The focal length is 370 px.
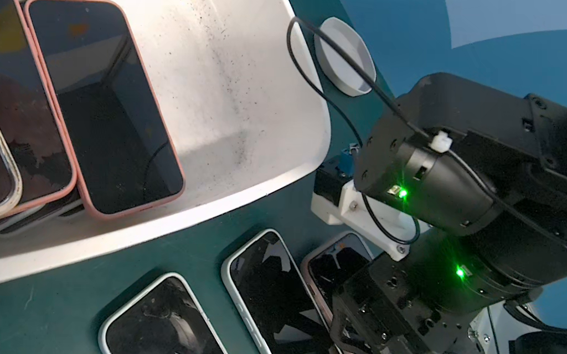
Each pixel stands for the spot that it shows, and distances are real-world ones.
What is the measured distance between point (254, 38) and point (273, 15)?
2.7cm

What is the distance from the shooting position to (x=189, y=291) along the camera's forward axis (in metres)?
0.265

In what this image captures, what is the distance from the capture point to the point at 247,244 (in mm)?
320

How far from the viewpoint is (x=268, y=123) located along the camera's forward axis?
36.4cm

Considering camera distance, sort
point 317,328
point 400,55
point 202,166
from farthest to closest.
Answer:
point 400,55 > point 317,328 > point 202,166

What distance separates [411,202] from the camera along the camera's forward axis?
0.715 ft

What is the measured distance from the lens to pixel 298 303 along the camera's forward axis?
0.338m

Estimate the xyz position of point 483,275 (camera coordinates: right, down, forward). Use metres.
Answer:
(0.112, 0.054, 0.258)

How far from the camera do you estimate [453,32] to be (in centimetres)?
60.3

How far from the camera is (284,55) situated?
351 mm

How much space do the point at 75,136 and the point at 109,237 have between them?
0.078 metres

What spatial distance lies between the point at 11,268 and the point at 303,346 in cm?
25.3

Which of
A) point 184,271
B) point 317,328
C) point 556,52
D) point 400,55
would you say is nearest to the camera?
point 184,271

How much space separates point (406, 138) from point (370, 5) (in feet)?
1.573

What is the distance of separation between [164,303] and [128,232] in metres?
0.097

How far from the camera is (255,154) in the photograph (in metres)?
0.355

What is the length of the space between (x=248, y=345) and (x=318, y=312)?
7.9 centimetres

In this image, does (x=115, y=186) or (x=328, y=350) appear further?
(x=328, y=350)

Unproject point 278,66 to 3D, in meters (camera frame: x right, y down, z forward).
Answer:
(-0.009, -0.096, 0.356)

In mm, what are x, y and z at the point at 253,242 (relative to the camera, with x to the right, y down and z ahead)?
(-29, 54, 325)

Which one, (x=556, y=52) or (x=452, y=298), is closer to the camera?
(x=452, y=298)

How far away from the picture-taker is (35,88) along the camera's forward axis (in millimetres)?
188
